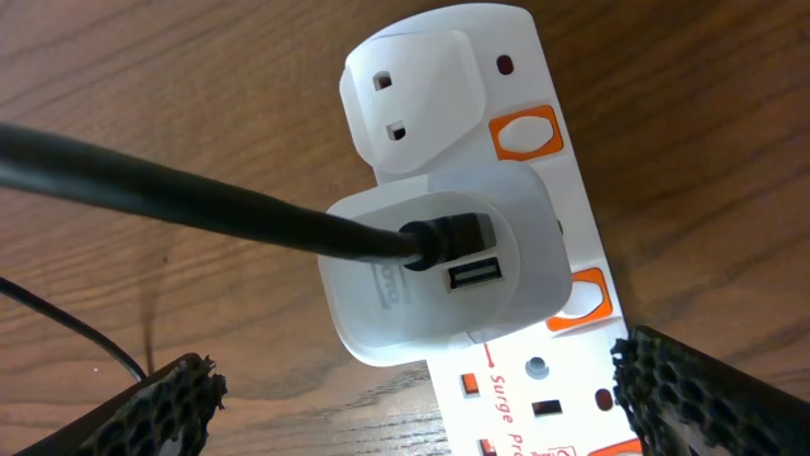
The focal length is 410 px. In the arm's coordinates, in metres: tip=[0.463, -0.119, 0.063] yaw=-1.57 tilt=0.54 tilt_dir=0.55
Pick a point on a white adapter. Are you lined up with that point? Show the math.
White adapter: at (409, 316)
Spot straight below the gripper: (418, 357)
Offset right in the image ≈ -0.002 m
Offset up in the image ≈ 0.011 m
Image right, in the arm's axes = (cos(yaw), sin(yaw)) = (cos(-1.57), sin(-1.57)) = (0.001, -1.000)
Image up, in the arm's axes = (-sin(yaw), cos(yaw)) = (1.000, 0.001)
Move = offset right * image right + offset up * image up = -0.002 * (0.001, -1.000) + 0.011 * (1.000, 0.001) = (0.011, 0.002) m
Goal = tip + move = (0.463, -0.119) + (0.011, 0.002) = (0.474, -0.117) m
Length of the move = sqrt(0.011^2 + 0.002^2) = 0.011 m
Lined up (within 0.02 m)? 0.011 < 0.02, so yes
